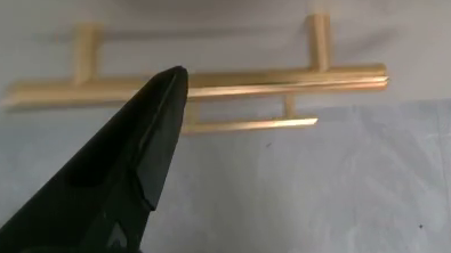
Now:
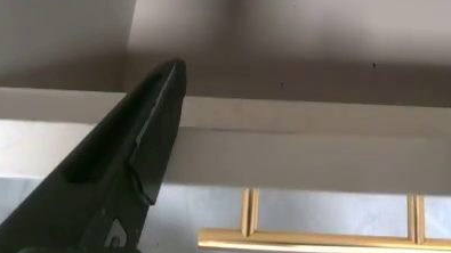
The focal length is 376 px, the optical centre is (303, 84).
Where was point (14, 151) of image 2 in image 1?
out of view
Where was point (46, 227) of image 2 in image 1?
on the gripper
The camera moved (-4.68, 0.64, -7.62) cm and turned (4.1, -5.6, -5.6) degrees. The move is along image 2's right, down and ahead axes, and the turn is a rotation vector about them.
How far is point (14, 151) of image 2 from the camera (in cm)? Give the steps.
In image 1: out of view, so can't triangulate
Estimated depth ≈ 13.5 cm
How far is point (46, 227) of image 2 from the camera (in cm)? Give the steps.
In image 1: it moves with the camera, so can't triangulate
Estimated depth ≈ 6.6 cm
